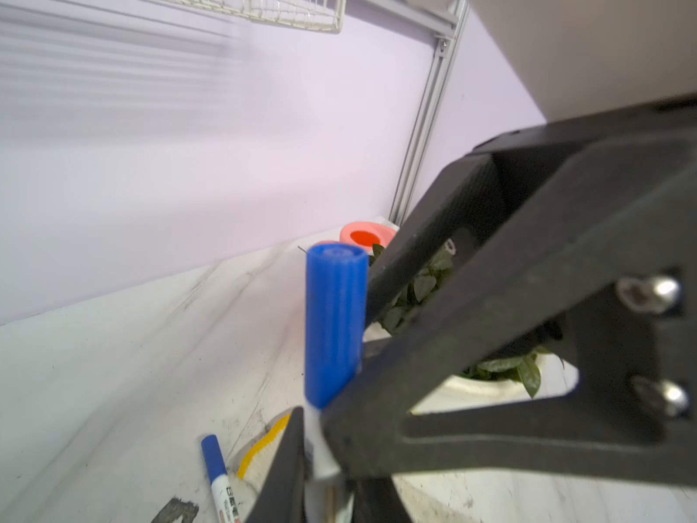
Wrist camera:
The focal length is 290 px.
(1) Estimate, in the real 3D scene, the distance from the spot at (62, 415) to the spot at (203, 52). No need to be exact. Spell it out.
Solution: Fourteen inches
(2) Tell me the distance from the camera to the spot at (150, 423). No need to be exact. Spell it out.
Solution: Ten inches
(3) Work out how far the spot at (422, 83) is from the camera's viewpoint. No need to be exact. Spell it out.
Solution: Twenty-four inches
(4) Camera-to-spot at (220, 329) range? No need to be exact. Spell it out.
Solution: Fourteen inches
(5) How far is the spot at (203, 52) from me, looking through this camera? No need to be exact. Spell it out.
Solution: Thirteen inches
